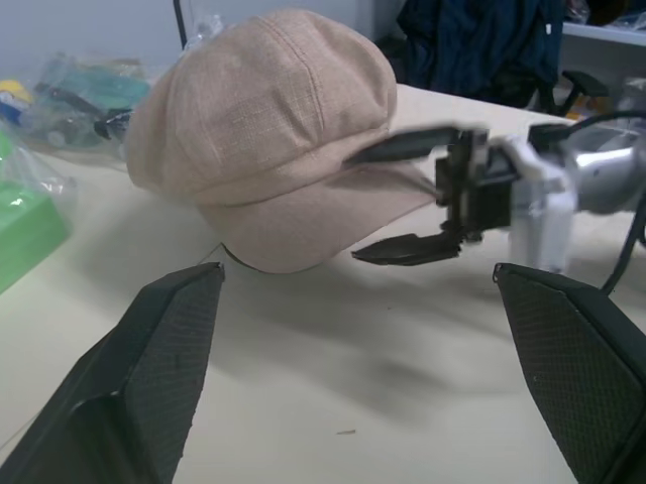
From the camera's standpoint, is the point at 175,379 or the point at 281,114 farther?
the point at 281,114

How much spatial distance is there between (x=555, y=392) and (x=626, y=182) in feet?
0.76

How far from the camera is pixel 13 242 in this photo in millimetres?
368

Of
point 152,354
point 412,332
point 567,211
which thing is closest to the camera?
point 152,354

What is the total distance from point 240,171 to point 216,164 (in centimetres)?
1.6

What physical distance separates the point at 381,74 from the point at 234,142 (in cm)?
12.0

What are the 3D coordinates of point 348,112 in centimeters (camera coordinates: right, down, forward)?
(1.7, -8.8, 26.8)

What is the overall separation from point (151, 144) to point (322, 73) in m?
0.13

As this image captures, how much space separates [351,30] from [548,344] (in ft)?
0.90

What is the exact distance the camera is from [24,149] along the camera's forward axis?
0.40 meters

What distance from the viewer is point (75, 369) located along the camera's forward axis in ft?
0.20

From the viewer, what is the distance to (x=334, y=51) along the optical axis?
277mm

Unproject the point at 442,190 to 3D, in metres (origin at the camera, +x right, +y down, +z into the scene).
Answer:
(0.078, -0.035, 0.263)

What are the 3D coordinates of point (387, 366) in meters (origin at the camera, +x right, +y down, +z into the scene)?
(0.047, 0.092, 0.297)

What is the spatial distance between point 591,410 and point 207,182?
24.5cm

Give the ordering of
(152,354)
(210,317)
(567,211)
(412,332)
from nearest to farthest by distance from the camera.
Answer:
(152,354) < (210,317) < (567,211) < (412,332)

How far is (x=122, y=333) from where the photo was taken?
2.52 inches

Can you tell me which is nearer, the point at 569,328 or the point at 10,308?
the point at 569,328

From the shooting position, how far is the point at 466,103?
2.177ft

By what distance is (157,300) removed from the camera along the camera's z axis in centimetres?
7.1

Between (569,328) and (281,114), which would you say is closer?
(569,328)

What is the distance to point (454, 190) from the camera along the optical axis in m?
0.25

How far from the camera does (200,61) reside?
26.4 centimetres
